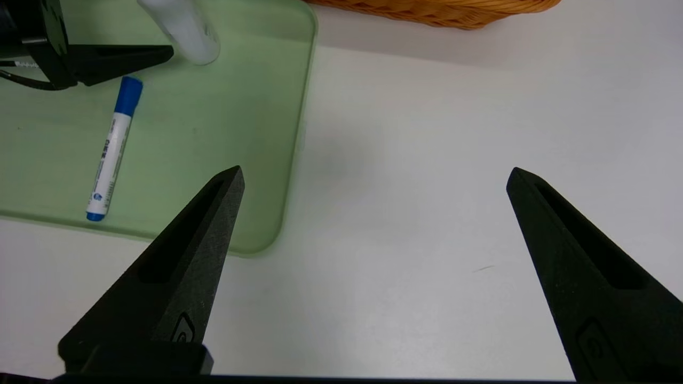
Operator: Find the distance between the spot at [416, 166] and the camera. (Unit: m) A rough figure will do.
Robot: The camera is 0.35 m from the spot at [416, 166].
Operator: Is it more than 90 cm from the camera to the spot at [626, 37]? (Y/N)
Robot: N
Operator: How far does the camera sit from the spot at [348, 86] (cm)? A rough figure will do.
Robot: Looks like 36 cm.
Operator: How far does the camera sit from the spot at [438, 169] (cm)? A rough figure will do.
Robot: I'd estimate 35 cm.
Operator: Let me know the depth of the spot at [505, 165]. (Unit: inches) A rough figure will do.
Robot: I'd estimate 14 in.
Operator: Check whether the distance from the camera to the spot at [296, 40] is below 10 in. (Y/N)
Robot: N
